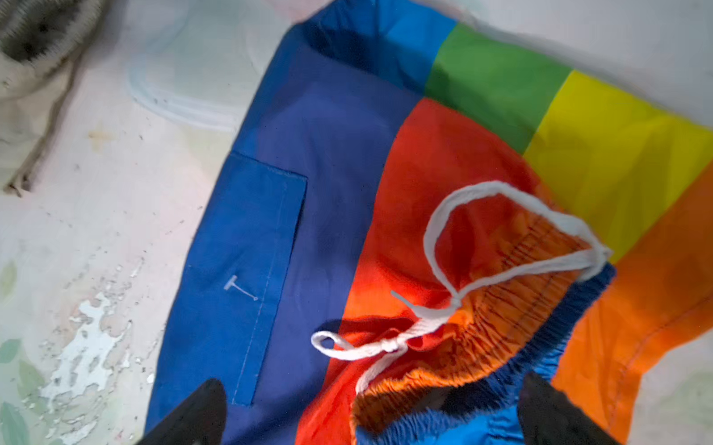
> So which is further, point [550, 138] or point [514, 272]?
point [550, 138]
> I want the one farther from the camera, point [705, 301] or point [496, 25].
point [496, 25]
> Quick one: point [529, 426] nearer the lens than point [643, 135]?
yep
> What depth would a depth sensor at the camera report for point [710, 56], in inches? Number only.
6.8
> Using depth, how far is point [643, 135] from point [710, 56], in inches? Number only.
3.9
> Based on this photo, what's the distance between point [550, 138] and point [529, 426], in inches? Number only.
5.3
